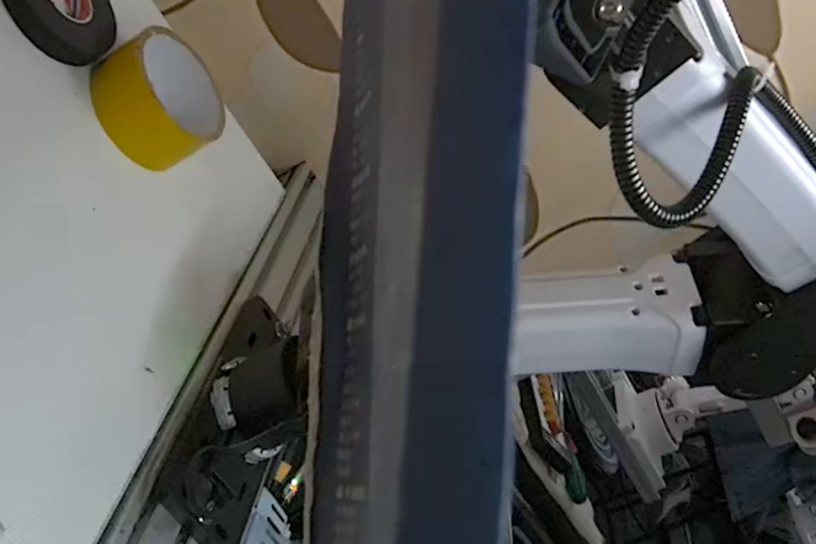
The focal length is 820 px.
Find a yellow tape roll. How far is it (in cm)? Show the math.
Pixel: (156, 97)
Edge pixels: (107, 131), (204, 68)
Span in the image = sqrt((204 - 107)**2 + (131 - 68)**2) = 116 px
Actual span ~ 8.8 cm
Depth = focal length * actual span / span in the image = 820 * 8.8 / 116 = 62.2 cm
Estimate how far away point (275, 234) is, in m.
0.74
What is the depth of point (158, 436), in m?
0.52
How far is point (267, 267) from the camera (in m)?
0.70
